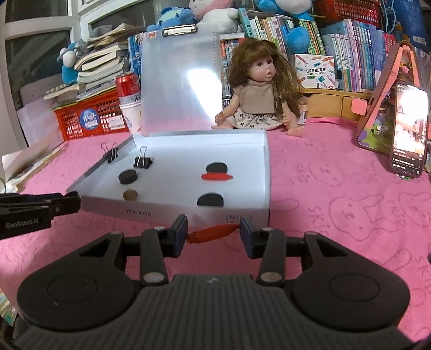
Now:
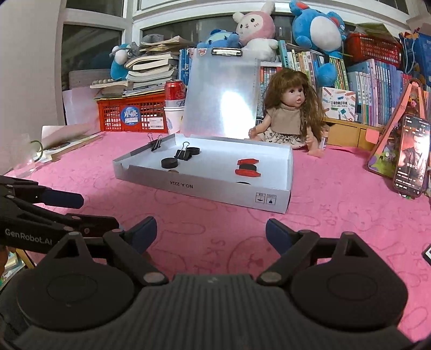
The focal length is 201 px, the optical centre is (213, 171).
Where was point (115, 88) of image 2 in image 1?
[69, 94]
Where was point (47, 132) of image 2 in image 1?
[7, 161]
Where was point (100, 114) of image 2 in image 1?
[60, 123]
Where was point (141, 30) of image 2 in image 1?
[90, 24]
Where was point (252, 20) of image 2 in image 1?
out of view
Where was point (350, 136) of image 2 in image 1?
[332, 105]
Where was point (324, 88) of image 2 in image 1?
[296, 55]
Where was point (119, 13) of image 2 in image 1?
[64, 12]
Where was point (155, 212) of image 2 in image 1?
hidden
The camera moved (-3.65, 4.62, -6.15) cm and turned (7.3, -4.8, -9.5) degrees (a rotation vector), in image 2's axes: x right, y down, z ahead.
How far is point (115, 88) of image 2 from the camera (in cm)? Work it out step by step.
Match in image 1: (69, 94)
Lens distortion: too large to triangulate
Estimated depth ≈ 69.7 cm
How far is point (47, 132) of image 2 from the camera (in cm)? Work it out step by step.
Match in image 1: (7, 161)
Lens distortion: too large to triangulate
Estimated depth ≈ 46.0 cm
